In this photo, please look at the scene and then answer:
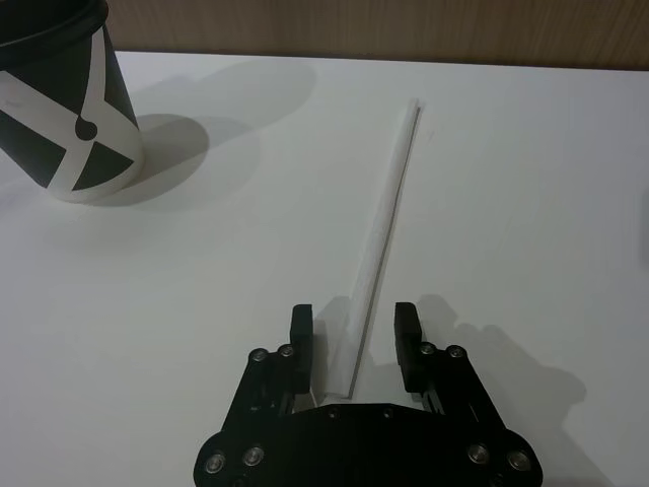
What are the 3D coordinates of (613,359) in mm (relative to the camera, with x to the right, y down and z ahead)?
(121, 49, 167)

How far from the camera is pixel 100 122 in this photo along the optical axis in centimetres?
20.7

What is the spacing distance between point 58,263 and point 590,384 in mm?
261

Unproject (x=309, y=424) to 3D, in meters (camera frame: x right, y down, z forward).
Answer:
(-0.005, 0.050, 0.109)

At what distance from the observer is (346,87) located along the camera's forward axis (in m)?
0.30

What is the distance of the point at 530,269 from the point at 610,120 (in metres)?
0.15

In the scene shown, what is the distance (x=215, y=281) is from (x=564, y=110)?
0.857ft

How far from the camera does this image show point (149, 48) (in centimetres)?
36.6

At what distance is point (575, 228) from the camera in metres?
0.21

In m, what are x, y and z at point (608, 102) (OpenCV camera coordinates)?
(0.200, -0.100, 0.280)

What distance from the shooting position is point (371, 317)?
184 millimetres

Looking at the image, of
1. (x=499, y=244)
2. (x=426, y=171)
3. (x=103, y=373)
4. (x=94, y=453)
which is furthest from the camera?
(x=426, y=171)

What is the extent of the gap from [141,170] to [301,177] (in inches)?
4.08

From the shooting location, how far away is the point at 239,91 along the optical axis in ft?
1.01

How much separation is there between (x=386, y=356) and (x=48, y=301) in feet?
0.55

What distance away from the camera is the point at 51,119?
7.45 inches

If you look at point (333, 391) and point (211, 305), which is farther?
point (211, 305)

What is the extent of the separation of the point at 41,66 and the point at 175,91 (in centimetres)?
14.9

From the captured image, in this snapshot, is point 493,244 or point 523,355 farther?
point 493,244

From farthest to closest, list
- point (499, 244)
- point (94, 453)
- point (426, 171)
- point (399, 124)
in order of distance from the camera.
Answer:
1. point (399, 124)
2. point (426, 171)
3. point (499, 244)
4. point (94, 453)

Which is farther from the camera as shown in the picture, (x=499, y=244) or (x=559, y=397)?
(x=499, y=244)

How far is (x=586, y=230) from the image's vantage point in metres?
0.21

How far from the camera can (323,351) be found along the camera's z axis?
0.570ft
